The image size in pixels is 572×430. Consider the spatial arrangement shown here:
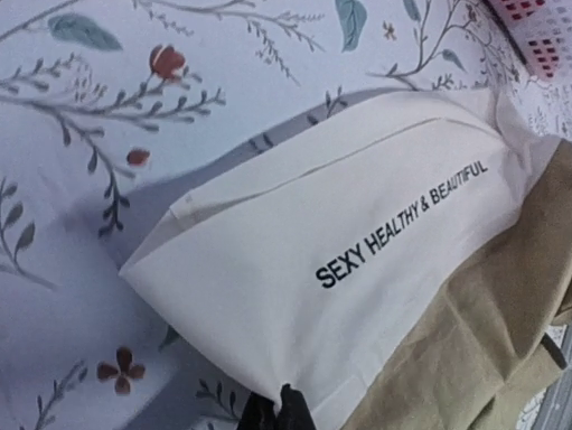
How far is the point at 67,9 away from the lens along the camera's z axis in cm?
8.5

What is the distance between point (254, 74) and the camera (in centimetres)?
12.0

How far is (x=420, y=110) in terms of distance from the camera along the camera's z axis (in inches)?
6.43

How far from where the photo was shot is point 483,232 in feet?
0.582

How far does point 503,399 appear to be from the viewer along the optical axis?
0.174 metres

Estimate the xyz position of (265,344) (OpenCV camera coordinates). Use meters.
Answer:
(-0.005, 0.036, 0.102)

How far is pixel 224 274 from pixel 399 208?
7.8 cm

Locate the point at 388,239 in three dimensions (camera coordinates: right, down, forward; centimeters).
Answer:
(3.9, 0.9, 14.0)

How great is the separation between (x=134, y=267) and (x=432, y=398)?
0.391ft

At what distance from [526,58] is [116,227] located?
348 millimetres

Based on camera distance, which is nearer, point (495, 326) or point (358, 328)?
point (358, 328)

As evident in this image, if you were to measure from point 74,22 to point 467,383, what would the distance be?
0.194 m

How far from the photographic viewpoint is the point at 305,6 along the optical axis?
0.136m

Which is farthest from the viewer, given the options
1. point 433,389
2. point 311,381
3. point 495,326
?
point 495,326

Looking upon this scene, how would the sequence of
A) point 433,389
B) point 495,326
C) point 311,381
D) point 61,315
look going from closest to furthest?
point 61,315, point 311,381, point 433,389, point 495,326

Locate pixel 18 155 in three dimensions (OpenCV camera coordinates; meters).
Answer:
(-0.066, -0.015, 0.078)

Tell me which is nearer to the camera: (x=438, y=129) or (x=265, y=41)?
(x=265, y=41)

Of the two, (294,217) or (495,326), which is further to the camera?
(495,326)

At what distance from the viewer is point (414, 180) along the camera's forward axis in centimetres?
15.4

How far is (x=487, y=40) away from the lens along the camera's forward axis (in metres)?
0.242

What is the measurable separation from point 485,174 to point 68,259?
0.630 feet

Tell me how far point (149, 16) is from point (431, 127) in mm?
130

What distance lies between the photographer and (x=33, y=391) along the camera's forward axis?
0.244ft
